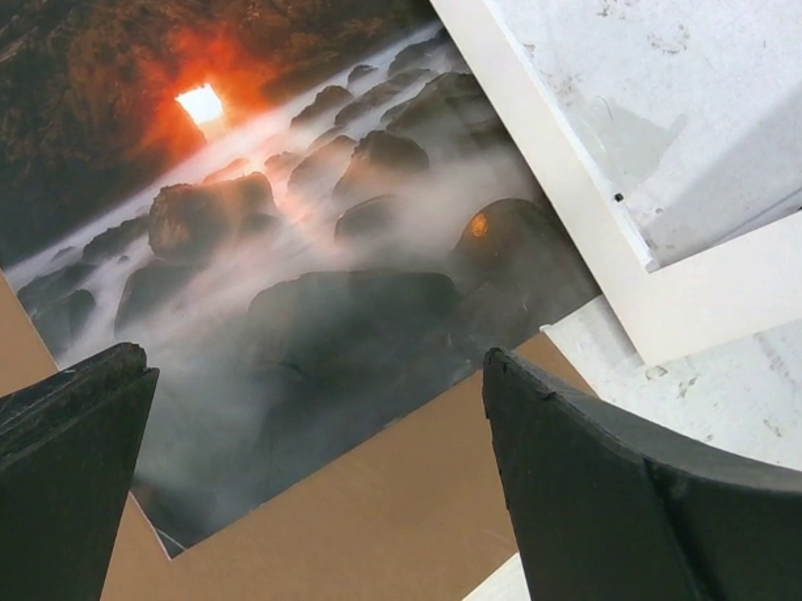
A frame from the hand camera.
**Say whether the cardboard located at (387, 529) is left of the gripper.**
no

**How far ahead of the fingertips is the cardboard located at (387, 529), measured along the gripper's pointing direction? Report lengths in mm. A rough figure will do.**
21 mm

